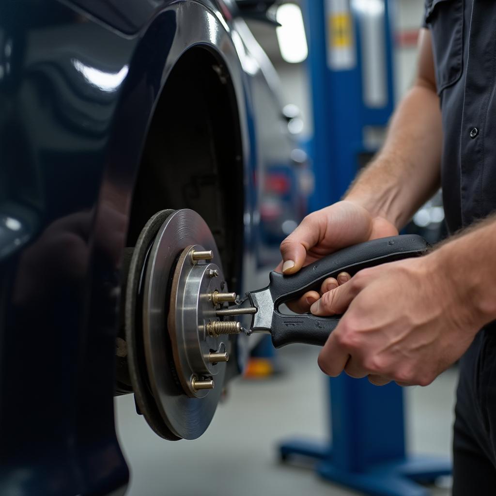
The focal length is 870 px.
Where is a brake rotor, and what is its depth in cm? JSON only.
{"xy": [177, 324], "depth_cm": 96.7}
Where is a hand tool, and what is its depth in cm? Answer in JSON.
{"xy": [313, 282], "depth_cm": 106.3}
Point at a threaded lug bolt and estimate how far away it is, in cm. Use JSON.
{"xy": [223, 328], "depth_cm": 101.6}
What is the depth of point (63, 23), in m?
0.824
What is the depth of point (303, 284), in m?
1.066
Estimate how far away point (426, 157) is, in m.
1.287
